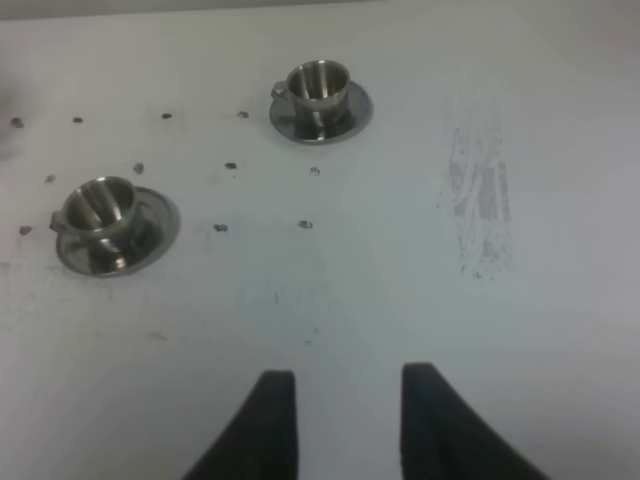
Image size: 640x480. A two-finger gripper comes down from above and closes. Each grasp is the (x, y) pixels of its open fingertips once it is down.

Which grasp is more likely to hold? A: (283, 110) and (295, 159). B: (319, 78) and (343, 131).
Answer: B

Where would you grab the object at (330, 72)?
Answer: [[270, 115], [363, 100]]

